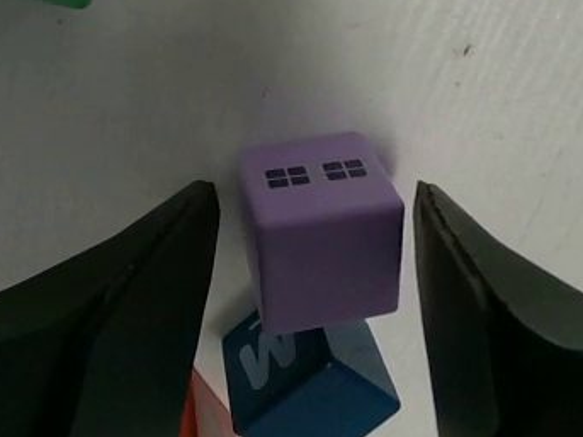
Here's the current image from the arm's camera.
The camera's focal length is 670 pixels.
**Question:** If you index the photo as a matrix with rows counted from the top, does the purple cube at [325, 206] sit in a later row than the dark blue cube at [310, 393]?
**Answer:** no

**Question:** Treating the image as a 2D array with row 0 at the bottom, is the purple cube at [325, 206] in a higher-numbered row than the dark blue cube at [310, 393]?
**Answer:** yes

